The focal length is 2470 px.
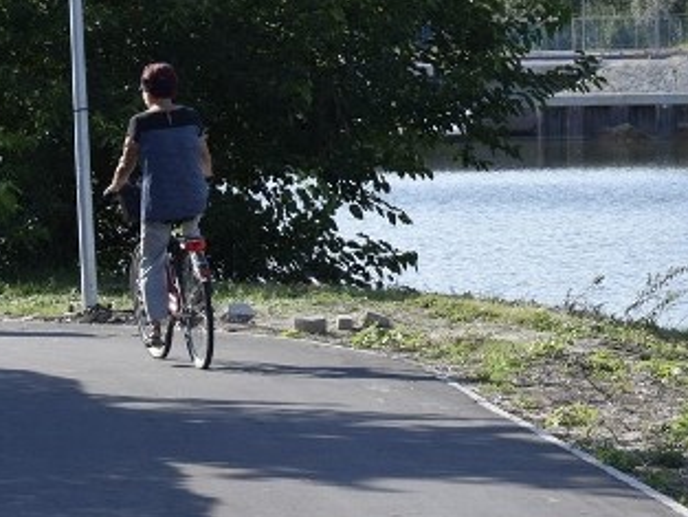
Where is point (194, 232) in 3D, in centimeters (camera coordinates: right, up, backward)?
(-93, 16, -1533)

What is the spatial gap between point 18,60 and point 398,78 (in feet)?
13.1

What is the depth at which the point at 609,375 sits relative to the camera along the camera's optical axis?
15.5 metres

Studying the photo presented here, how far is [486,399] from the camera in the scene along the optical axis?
46.1 feet

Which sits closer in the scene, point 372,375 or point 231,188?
point 372,375

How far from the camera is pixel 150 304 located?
1574 centimetres

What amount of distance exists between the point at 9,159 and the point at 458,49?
5740mm

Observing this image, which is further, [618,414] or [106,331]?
[106,331]

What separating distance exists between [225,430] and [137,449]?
850 millimetres

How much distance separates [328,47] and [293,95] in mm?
687

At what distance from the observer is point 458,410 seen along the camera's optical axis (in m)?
13.4

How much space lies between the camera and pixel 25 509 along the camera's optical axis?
1005 cm

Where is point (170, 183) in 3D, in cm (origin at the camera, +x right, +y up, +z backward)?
(-108, 46, -1534)

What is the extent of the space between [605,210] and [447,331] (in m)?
28.1

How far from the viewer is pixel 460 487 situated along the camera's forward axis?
10.8m

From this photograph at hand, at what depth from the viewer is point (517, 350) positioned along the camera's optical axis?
53.6 feet

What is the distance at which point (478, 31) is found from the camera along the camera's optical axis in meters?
27.3

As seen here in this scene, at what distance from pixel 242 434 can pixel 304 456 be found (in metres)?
0.79

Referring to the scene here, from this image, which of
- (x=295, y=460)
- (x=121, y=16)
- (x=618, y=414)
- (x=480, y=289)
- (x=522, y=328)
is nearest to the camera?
(x=295, y=460)

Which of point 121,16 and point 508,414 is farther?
point 121,16

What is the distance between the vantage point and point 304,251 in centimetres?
2672

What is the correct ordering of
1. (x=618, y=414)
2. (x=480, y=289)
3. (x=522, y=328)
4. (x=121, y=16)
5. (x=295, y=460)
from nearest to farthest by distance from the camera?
(x=295, y=460) → (x=618, y=414) → (x=522, y=328) → (x=121, y=16) → (x=480, y=289)

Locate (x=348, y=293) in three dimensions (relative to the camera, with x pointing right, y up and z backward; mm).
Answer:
(39, -314, -22109)
